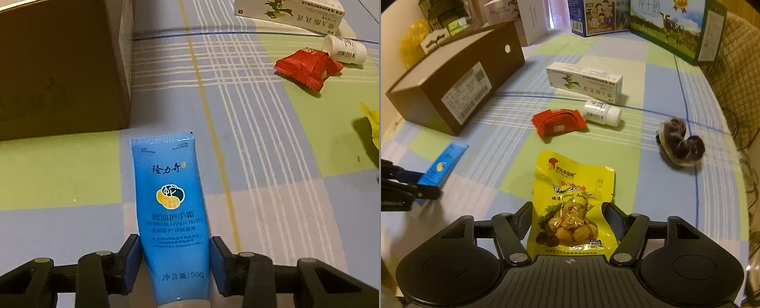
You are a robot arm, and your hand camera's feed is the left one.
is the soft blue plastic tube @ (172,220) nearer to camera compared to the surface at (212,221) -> yes
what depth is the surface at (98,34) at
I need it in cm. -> approximately 12.9 centimetres
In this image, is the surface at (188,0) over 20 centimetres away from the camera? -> yes
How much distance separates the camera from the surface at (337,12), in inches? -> approximately 10.2 inches
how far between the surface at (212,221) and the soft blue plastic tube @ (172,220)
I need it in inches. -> approximately 1.3 inches
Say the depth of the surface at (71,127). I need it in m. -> approximately 0.198 metres
